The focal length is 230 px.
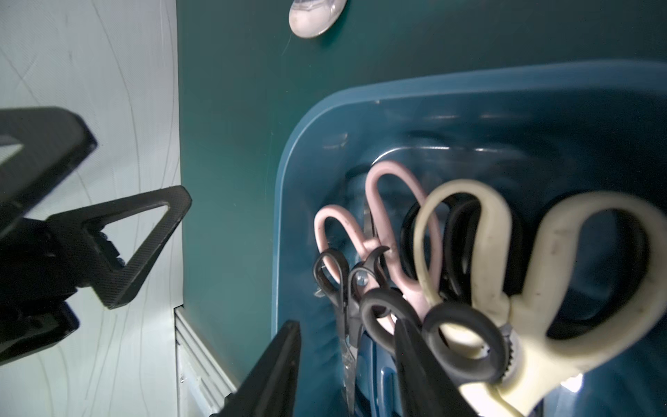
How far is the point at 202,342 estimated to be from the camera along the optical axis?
14.36 inches

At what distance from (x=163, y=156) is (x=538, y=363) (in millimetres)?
479

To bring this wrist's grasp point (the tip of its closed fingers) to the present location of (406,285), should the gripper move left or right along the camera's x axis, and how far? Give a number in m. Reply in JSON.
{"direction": "right", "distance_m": 0.036}

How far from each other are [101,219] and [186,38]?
11.30 inches

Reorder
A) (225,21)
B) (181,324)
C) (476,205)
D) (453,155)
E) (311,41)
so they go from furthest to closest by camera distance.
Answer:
1. (181,324)
2. (225,21)
3. (311,41)
4. (453,155)
5. (476,205)

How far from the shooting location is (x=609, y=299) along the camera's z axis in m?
0.097

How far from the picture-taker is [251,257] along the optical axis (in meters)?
0.262

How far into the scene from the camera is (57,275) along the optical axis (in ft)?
0.408

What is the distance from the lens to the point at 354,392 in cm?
17.5

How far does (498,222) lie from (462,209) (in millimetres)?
16

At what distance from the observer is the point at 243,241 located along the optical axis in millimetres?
269

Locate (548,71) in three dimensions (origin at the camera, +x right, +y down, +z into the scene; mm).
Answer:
(58, -34, 63)

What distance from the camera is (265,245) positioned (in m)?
0.244

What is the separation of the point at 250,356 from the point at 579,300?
304 millimetres

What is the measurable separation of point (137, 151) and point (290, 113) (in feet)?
0.986

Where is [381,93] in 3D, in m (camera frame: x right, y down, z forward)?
(0.019, -0.042, 0.092)

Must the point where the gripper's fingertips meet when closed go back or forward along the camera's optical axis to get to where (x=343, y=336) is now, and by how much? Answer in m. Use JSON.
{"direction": "forward", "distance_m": 0.055}

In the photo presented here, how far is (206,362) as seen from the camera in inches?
14.40

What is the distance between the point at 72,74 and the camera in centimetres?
29.3

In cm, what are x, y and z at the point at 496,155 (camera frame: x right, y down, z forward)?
(8.1, -2.4, 11.7)

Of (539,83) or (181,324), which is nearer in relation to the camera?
(539,83)

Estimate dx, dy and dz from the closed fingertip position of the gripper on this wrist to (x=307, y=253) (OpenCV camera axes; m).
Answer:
(-0.017, -0.024, 0.050)

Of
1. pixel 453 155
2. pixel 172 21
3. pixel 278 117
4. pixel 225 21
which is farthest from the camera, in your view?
pixel 172 21

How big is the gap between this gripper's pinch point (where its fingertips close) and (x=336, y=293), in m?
0.046

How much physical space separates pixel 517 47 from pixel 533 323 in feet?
0.384

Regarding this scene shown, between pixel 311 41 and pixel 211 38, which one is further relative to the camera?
pixel 211 38
